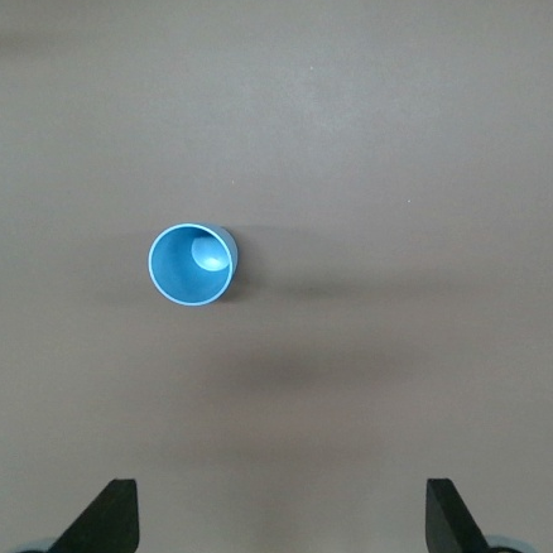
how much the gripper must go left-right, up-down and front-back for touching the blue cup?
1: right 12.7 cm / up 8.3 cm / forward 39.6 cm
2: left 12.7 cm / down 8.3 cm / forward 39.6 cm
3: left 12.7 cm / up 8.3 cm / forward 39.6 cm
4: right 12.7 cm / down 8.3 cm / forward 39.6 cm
3
